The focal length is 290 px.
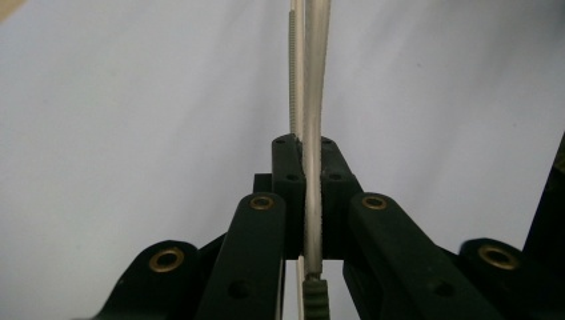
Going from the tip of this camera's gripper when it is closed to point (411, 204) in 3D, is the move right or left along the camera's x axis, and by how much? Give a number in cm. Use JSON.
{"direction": "right", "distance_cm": 8.5}

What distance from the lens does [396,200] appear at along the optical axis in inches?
8.46

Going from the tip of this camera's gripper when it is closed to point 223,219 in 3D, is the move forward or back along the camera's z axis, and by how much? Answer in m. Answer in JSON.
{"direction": "forward", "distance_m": 0.103}

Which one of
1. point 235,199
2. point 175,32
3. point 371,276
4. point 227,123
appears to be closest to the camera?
point 371,276

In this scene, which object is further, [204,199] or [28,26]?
[28,26]

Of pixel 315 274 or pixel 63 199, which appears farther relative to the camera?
pixel 63 199

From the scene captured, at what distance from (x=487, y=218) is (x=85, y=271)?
0.956 ft

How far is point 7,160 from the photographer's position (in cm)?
23.7

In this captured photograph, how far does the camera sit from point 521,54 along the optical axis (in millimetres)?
253

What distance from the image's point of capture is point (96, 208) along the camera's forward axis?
220 mm

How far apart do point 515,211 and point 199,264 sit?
238 millimetres

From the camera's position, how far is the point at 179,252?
6.2 centimetres

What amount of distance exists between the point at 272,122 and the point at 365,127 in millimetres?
76

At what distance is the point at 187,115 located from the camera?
0.245 metres

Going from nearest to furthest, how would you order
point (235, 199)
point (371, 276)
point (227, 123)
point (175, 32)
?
1. point (371, 276)
2. point (235, 199)
3. point (227, 123)
4. point (175, 32)

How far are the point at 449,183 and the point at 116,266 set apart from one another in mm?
253

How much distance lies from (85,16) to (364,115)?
0.943 ft

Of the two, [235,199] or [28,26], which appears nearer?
[235,199]

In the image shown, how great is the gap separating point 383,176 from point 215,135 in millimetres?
137

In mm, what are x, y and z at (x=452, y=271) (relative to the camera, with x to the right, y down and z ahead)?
(32, 21, 54)

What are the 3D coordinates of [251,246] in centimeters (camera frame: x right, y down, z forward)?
(-0.7, 1.8, 6.1)

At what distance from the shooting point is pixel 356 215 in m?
0.073

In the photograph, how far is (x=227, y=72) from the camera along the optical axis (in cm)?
25.7

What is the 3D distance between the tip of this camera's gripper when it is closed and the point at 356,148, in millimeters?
128

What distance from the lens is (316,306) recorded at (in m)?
0.075

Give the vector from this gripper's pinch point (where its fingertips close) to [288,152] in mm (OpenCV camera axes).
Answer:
(-8, -5, -8)

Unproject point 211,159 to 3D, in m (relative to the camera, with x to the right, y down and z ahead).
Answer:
(-0.057, -0.001, 0.231)
